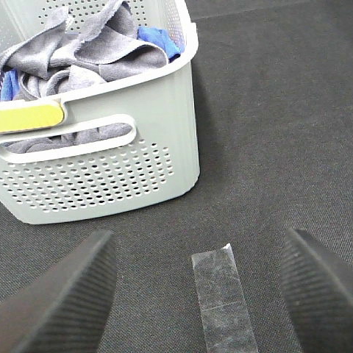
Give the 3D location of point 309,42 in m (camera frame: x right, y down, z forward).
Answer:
(0.229, -0.232, 0.609)

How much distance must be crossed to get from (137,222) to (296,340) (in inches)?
8.04

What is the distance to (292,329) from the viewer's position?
33.3cm

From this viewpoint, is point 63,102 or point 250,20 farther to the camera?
point 250,20

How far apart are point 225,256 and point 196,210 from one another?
0.219ft

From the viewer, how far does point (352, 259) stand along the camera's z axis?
36.3 cm

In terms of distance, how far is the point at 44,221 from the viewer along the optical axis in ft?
1.405

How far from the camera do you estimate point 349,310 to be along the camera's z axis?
7.4 centimetres

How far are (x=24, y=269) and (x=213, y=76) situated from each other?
0.386m

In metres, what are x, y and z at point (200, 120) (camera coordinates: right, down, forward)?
(0.035, -0.082, 0.521)

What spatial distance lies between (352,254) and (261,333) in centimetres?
12.4

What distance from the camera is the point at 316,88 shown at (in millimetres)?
532

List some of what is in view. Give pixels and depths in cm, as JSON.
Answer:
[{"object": "basket", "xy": [111, 177], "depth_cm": 38.1}, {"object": "tape strip", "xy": [222, 298], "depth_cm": 35.9}]

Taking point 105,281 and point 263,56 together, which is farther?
point 263,56

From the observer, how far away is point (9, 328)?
6.9 cm

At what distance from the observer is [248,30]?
25.84 inches

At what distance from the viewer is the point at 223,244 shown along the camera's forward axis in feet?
1.295
